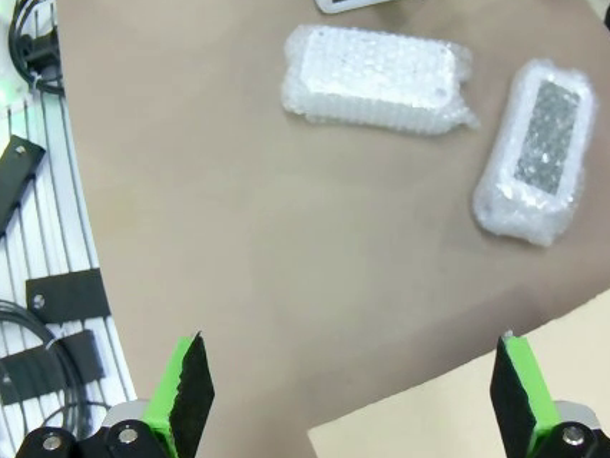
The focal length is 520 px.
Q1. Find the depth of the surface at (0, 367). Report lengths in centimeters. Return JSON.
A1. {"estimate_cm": 56.0}

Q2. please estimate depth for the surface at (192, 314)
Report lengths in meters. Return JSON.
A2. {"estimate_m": 0.437}

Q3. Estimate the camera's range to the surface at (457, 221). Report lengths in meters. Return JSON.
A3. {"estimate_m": 0.448}

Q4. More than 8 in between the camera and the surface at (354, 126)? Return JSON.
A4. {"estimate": true}

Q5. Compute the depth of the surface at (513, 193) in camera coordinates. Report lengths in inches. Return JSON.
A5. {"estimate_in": 15.8}

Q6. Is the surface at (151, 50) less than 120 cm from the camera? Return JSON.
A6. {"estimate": true}

